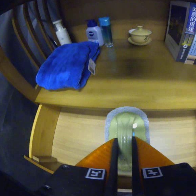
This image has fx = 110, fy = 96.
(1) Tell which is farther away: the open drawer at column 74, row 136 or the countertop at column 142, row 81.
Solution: the open drawer
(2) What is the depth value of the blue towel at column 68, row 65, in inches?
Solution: about 11.2 in
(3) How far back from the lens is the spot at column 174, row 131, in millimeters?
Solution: about 278 mm
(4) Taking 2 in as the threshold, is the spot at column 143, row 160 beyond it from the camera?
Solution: yes
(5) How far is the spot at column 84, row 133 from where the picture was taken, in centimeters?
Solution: about 36.3 cm
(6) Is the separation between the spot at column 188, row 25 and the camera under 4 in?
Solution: no
